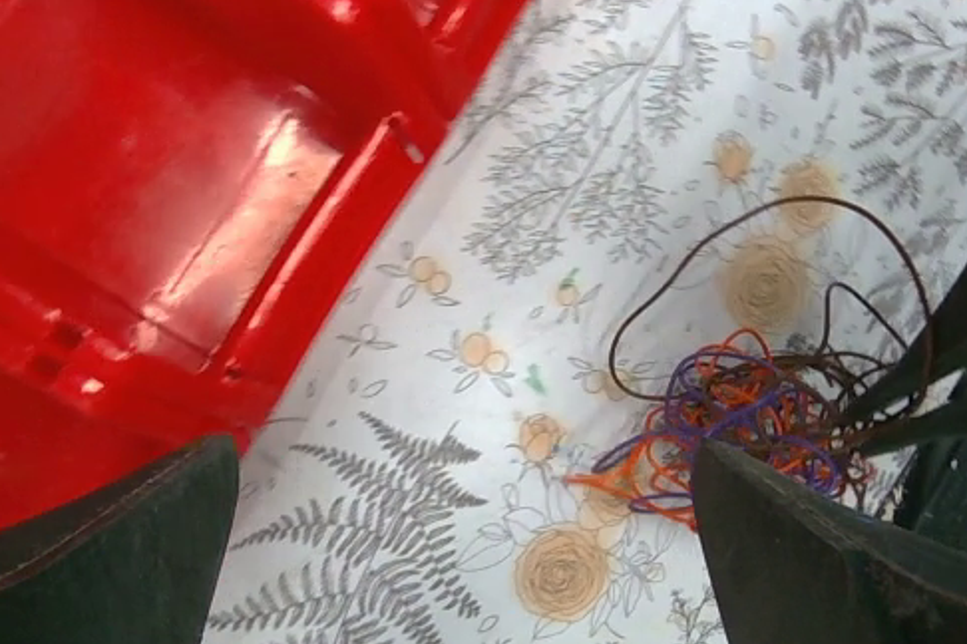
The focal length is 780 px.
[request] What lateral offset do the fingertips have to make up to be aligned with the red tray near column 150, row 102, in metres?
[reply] left: 0.11 metres
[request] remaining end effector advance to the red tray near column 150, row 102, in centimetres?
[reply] about 16 centimetres
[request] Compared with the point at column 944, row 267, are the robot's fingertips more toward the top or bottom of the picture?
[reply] bottom
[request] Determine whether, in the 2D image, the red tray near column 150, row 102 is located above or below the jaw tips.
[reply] above
